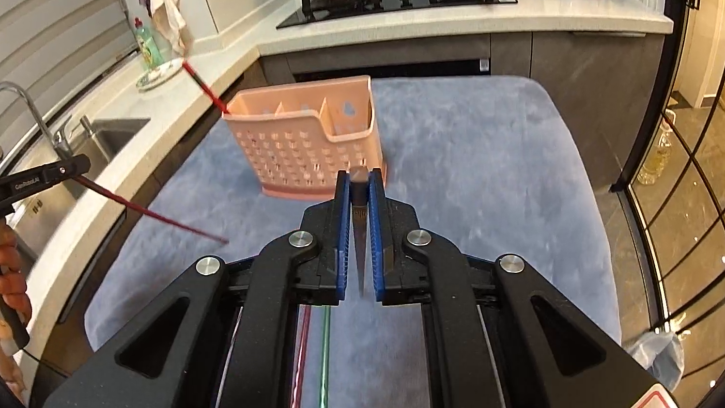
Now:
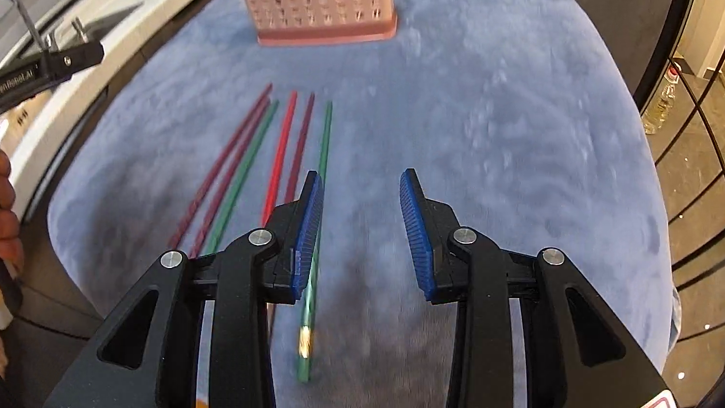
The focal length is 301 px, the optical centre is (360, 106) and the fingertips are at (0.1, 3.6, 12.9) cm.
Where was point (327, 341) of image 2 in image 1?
out of view
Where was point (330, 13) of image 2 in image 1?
[325, 178]
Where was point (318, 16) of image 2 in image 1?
[314, 179]
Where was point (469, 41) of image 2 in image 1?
[451, 193]
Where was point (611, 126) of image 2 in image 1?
[575, 263]
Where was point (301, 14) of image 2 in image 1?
[299, 177]
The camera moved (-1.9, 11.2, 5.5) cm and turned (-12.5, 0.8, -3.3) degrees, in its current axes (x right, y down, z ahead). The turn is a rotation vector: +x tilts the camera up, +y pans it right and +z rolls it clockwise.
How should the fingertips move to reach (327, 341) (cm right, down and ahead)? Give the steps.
Match in image 1: out of view, so can't triangulate
Depth by eye ≈ 14.5 cm
Right of the camera ≈ -2.1 cm
Down from the camera ≈ 14.7 cm
Offset = (right, down, depth) - fingertips = (-2.1, 14.7, 14.5) - (0.1, 3.6, 12.9) = (-2.2, 11.1, 1.6) cm
Between the fingers? no
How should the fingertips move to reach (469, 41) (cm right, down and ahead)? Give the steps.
Match in image 1: (451, 193)
Lens distortion: too large to triangulate
Depth by eye ≈ 32.7 cm
Right of the camera ≈ 12.6 cm
Down from the camera ≈ -7.4 cm
Offset = (right, down, depth) - fingertips = (12.6, -7.4, 32.7) - (0.1, 3.6, 12.9) = (12.5, -11.0, 19.8) cm
Between the fingers? no
